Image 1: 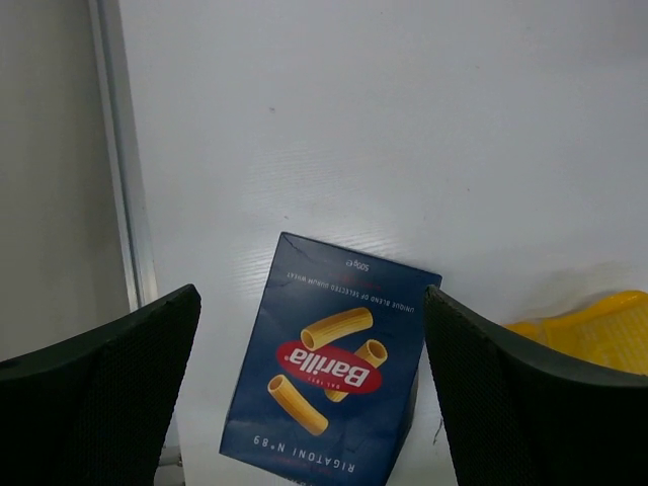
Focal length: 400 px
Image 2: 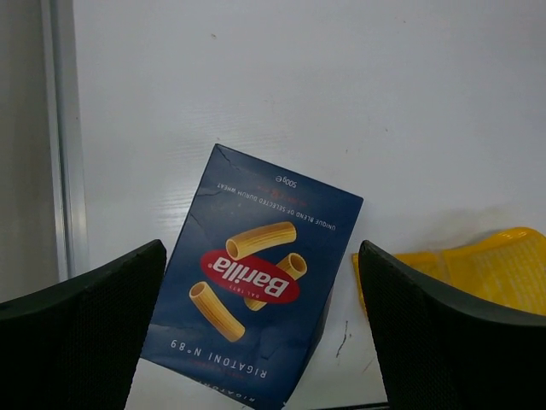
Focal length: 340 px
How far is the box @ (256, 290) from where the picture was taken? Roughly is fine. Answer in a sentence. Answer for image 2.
The distance from the camera to the box @ (256, 290) comes out to 0.28 meters.

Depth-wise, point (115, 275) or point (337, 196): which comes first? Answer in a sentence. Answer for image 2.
When point (115, 275) and point (337, 196) are compared by distance to the camera, the closer is point (115, 275).

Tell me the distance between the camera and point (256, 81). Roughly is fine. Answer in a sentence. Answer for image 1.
The distance between the lens and point (256, 81) is 0.42 meters.

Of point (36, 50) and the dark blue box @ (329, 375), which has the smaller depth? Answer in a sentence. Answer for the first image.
Of point (36, 50) and the dark blue box @ (329, 375), the one in front from the camera's view is the dark blue box @ (329, 375).

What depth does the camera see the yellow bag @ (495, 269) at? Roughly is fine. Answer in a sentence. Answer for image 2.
The z-distance from the camera to the yellow bag @ (495, 269) is 0.30 meters.

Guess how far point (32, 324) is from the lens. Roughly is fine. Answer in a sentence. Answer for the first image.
The camera sees point (32, 324) at a depth of 0.41 meters.

